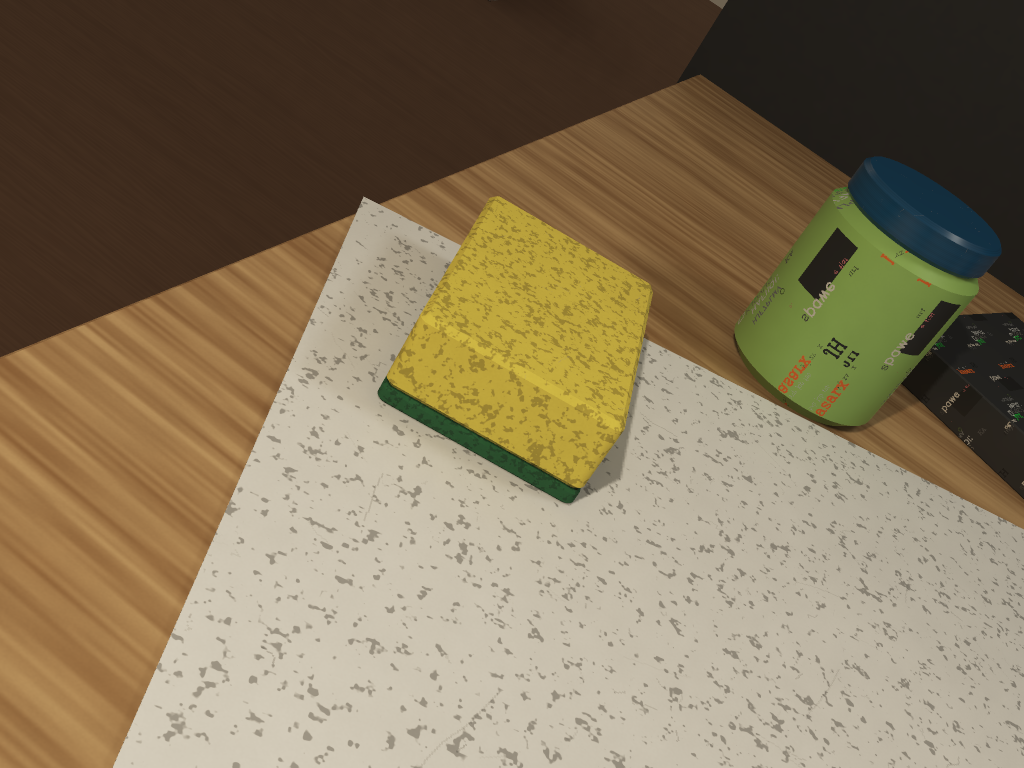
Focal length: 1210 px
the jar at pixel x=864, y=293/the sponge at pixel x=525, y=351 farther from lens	the jar
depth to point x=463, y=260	40cm
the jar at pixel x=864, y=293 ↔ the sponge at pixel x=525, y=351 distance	18cm
